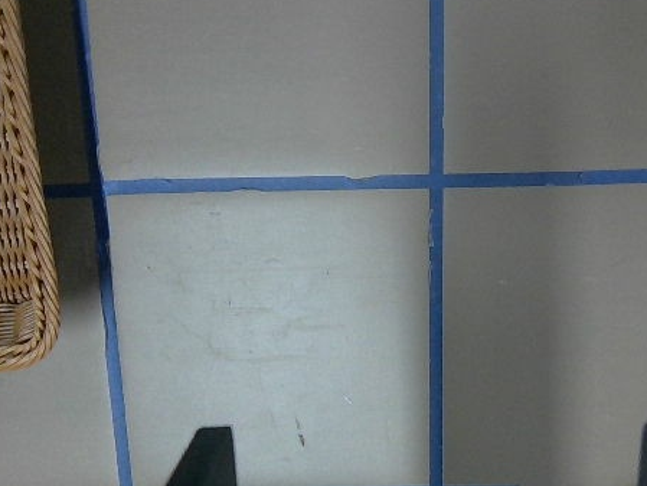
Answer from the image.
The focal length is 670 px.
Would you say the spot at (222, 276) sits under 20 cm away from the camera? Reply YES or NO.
NO.
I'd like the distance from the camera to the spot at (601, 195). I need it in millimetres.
458 mm.
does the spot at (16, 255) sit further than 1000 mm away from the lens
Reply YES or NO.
NO.
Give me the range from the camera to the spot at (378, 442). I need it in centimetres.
50.2 cm.
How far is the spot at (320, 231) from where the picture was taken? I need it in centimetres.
48.2 cm.
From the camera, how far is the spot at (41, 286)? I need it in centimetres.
44.5 cm.
